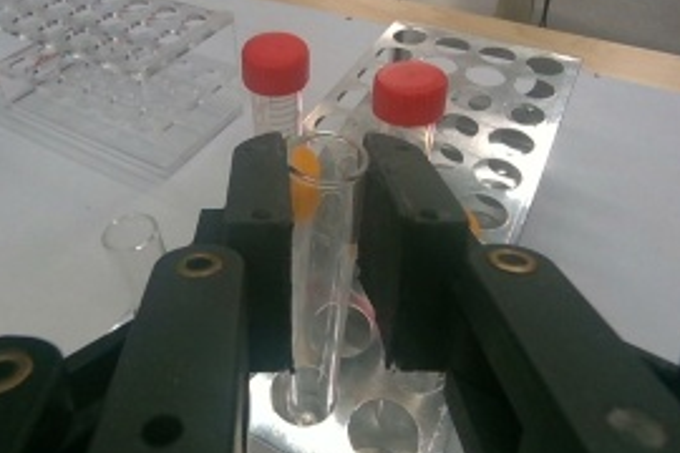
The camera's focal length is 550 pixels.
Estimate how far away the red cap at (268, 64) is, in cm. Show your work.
Physical size ≈ 2.0 cm
Edges: (243, 64), (308, 64)
Size in pixels = 308 − 243 = 65 px
Depth = focal length × physical size ÷ size in pixels = 550 × 2.0 ÷ 65 = 16.9 cm
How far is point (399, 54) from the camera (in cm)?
28.7
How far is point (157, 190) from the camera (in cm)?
32.4
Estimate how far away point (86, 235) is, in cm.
29.9
